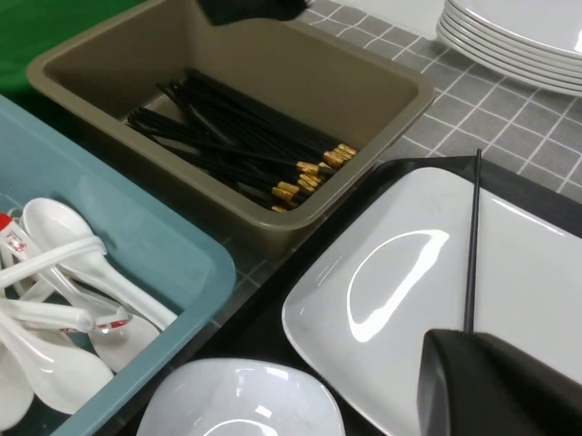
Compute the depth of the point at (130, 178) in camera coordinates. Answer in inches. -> 19.4 in
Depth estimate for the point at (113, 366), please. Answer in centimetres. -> 36.1 cm
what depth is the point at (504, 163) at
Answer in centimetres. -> 55.7 cm
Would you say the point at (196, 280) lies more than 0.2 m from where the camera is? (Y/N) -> Y
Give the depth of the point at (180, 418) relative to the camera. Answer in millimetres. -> 344 mm
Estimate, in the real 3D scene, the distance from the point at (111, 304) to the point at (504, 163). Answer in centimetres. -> 39.7 cm
